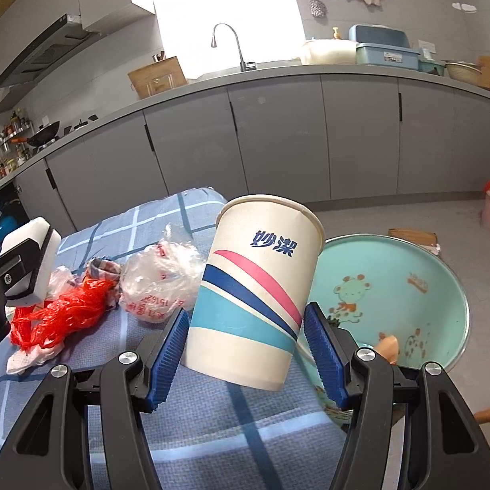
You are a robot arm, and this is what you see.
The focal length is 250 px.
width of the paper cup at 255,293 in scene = 5 centimetres.
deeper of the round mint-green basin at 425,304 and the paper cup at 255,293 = The round mint-green basin.
